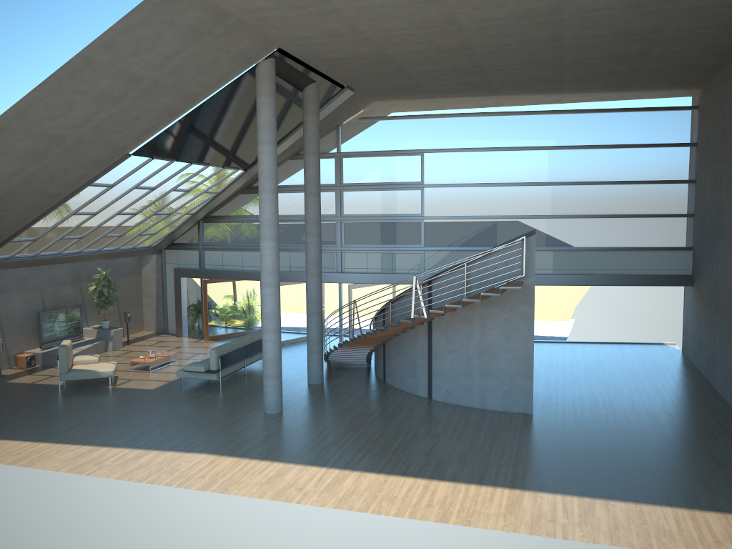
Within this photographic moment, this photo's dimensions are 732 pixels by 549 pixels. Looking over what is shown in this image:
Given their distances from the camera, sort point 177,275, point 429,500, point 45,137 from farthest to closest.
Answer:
point 177,275 > point 45,137 > point 429,500

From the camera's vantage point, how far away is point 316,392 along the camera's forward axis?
14.2 meters

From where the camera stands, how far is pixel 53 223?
14556 millimetres

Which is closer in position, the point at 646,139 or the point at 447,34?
the point at 447,34

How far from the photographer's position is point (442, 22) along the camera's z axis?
10562mm

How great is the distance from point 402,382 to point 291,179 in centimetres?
769

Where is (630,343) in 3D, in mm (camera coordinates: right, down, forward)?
(8000, 2089, 19201)

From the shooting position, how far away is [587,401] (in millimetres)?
13321

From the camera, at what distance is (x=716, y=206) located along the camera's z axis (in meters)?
14.5

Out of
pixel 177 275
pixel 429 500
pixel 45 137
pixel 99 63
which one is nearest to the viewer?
pixel 429 500

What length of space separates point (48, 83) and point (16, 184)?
10.9 ft

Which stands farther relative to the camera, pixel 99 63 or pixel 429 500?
pixel 99 63

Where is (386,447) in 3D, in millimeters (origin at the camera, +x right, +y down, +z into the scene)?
(346, 2943, 10763)

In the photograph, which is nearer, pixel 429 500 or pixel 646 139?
pixel 429 500

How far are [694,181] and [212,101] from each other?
41.1 feet

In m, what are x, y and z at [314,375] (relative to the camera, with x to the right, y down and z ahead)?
(-1.20, 2.37, 14.87)

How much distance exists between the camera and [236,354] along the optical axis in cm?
1530

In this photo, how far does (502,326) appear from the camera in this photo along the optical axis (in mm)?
12525

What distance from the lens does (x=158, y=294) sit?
21.7 metres

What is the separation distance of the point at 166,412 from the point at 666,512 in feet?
30.1

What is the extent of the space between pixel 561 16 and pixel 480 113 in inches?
279

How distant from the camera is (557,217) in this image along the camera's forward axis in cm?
1733

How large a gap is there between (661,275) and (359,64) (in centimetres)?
980
